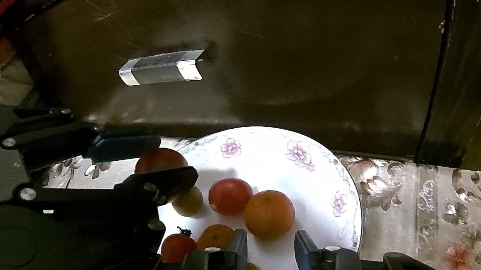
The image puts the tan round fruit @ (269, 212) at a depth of 18.6 cm.
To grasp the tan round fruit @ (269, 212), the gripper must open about 3.4 cm.
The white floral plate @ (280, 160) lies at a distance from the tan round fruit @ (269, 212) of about 5.9 cm.
